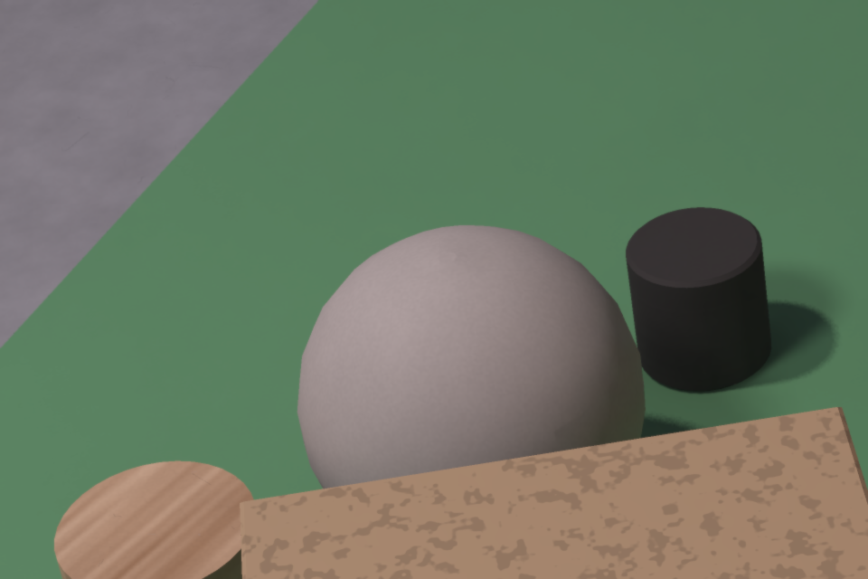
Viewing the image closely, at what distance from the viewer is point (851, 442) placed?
1.521 feet

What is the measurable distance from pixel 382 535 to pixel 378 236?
0.222 meters

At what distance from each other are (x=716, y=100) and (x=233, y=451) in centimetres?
15.8

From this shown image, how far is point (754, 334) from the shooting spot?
61.0 cm

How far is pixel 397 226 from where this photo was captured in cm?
67.9

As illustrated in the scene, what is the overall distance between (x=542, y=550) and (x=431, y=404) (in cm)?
8.7

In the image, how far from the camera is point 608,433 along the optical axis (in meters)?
0.547

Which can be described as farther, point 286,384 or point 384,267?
point 286,384

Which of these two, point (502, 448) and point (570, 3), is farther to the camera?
point (570, 3)

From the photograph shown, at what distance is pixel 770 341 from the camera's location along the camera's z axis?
62.0cm

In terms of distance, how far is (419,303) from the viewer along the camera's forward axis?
0.542 metres

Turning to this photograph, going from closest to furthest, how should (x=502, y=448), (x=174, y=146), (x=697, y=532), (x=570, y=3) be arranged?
(x=697, y=532) → (x=502, y=448) → (x=570, y=3) → (x=174, y=146)

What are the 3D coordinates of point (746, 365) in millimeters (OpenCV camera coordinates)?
(65, 16, 612)

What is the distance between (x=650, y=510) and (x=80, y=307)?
245 mm

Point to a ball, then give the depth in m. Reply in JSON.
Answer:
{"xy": [465, 359], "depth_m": 0.536}

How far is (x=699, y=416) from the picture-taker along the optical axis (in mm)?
608

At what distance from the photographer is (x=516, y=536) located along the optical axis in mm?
456

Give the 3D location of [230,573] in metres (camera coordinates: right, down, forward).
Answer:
(-0.037, 0.052, 0.543)
